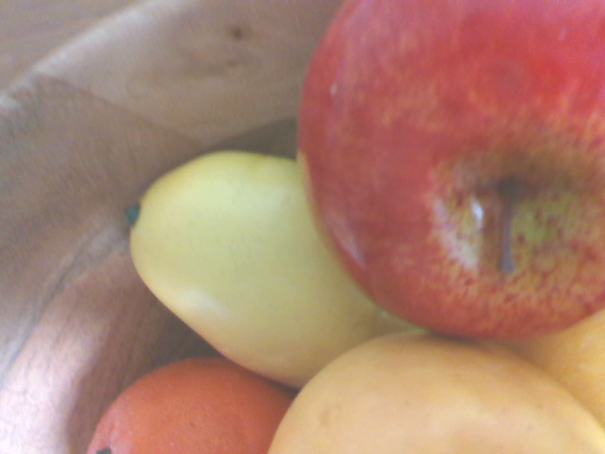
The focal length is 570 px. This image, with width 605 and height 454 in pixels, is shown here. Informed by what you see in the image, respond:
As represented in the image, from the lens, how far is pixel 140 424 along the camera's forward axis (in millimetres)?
161

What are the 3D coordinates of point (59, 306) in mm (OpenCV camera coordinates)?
(-74, 26, 174)

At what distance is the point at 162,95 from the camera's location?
0.148 meters

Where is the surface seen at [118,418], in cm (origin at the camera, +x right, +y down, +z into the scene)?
(-5.3, 5.7, 16.7)

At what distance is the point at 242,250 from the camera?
0.135 meters

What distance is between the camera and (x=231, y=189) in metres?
0.137

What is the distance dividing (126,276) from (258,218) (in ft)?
0.207

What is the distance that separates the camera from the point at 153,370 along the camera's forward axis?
0.630 feet

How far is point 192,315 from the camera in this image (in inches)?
5.67

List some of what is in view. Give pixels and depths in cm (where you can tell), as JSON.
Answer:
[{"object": "lemon", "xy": [240, 265], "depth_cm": 13.6}, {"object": "pear", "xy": [444, 406]}, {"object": "red apple", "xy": [462, 170]}]

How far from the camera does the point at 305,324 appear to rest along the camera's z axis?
0.137 meters

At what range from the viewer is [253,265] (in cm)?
13.5

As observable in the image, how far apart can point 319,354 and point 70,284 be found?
0.267 ft

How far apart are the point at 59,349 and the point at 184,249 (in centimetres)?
7.1

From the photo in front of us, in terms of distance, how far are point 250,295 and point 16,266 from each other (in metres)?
0.073
